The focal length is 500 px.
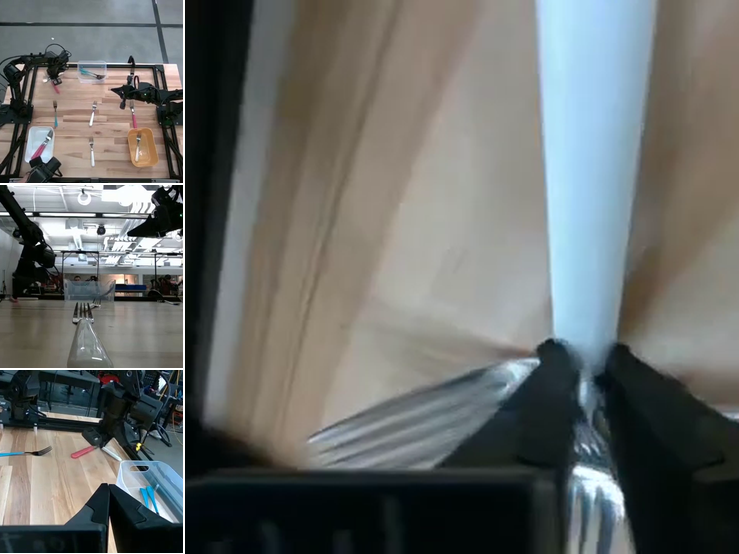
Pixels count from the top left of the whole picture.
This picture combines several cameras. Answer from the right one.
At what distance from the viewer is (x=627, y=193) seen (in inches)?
3.10

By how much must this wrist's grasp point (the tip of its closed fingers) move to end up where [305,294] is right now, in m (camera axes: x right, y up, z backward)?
(-0.063, 0.016, -0.015)

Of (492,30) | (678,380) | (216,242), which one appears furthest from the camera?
(216,242)

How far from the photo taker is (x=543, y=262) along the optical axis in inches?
3.72

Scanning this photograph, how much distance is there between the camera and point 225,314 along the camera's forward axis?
0.437 feet

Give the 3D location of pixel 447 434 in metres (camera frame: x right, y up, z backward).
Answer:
(-0.003, -0.039, -0.126)

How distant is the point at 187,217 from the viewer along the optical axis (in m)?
0.109

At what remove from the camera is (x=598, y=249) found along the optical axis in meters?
0.084

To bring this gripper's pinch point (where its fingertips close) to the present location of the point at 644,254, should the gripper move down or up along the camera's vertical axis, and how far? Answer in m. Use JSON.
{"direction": "up", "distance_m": 0.024}

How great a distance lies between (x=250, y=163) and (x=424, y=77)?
42 millimetres

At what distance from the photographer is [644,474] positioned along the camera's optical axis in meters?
0.071

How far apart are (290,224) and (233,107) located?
2.4 centimetres

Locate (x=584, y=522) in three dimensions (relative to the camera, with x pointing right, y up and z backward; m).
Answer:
(0.030, -0.061, -0.119)

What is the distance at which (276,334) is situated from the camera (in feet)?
0.433

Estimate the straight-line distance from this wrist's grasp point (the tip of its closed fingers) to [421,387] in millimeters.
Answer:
43

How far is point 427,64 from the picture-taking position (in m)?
0.082

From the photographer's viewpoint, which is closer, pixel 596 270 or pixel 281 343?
pixel 596 270

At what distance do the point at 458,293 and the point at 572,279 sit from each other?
27 millimetres

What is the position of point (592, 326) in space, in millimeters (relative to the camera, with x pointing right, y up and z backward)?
(25, -10, -92)

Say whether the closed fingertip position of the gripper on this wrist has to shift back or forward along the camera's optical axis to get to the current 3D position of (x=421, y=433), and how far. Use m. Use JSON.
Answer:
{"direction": "forward", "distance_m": 0.024}

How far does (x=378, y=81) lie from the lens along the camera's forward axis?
8.7cm

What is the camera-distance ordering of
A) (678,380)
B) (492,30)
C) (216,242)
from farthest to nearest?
(216,242) → (678,380) → (492,30)

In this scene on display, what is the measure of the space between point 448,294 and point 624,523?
0.073 meters

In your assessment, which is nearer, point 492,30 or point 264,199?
point 492,30

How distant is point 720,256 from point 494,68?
49mm

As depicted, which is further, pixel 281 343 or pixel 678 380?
pixel 281 343

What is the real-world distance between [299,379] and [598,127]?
0.103 metres
